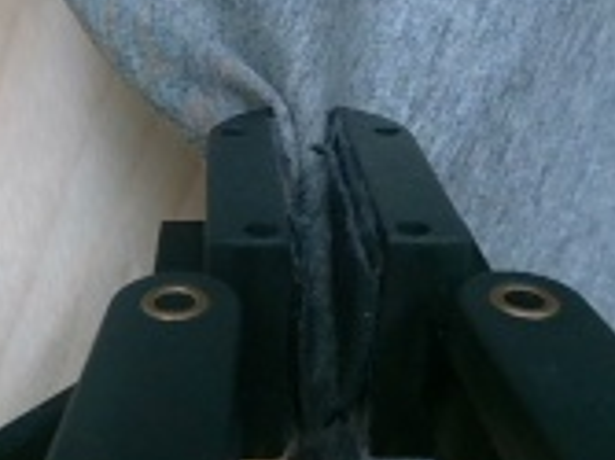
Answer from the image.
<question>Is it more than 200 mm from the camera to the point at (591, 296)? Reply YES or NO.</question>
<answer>NO</answer>
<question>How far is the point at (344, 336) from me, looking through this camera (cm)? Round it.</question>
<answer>9 cm</answer>
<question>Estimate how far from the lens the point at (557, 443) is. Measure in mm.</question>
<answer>60 mm</answer>
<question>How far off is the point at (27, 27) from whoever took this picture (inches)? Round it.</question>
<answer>6 in</answer>
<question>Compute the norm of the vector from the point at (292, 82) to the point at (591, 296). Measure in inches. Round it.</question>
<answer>2 in</answer>
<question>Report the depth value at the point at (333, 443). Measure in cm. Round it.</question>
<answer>10 cm</answer>
